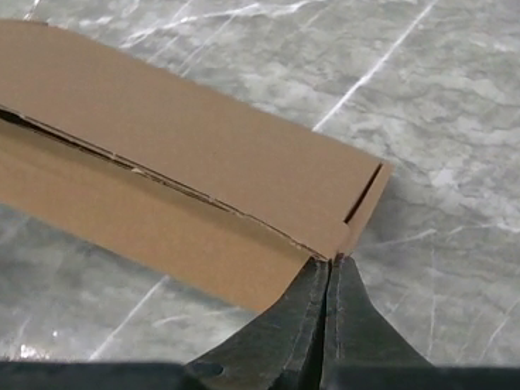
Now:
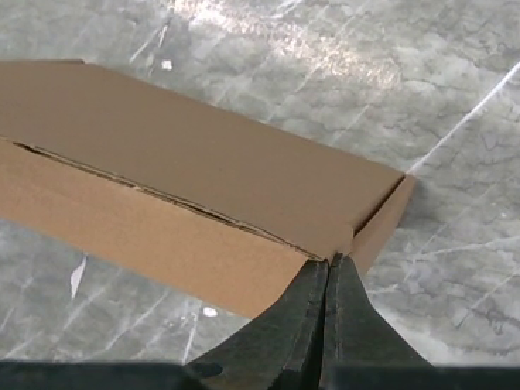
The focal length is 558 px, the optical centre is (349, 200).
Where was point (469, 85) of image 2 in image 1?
[309, 106]
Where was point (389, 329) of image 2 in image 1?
on the gripper
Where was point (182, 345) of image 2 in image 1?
out of view
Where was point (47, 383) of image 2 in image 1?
on the gripper
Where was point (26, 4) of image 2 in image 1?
out of view
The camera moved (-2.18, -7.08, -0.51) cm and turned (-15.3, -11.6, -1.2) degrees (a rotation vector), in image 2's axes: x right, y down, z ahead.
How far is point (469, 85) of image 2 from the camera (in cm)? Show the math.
Same point in image 1: (309, 106)
Lens distortion: small
Corrected for the turn = (309, 106) rotated by (15.3, 11.6, 1.2) degrees = (428, -60)
Shift in y = -60 − 85 = -145 px
Pixels from centre = -60 − 200 = -260 px
Depth = (focal length × move down − pixels from centre × move ahead) ÷ shift = (558 × (-7.08) − (-260) × (-0.51)) ÷ (-145) = (-3950.64 − 132.6) ÷ (-145) = -4083.24 ÷ (-145) = 28.2 cm
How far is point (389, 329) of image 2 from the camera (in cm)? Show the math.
Same point in image 1: it moves with the camera, so can't triangulate
Depth by eye ≈ 9.4 cm
